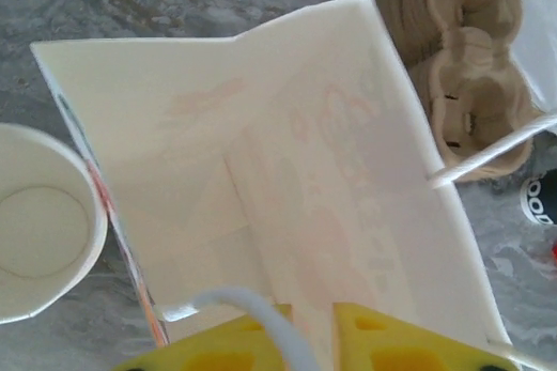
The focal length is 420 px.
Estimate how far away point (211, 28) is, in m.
0.412
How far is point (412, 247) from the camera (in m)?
0.173
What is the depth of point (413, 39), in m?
0.368
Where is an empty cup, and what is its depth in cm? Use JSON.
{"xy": [22, 221], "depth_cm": 27.5}
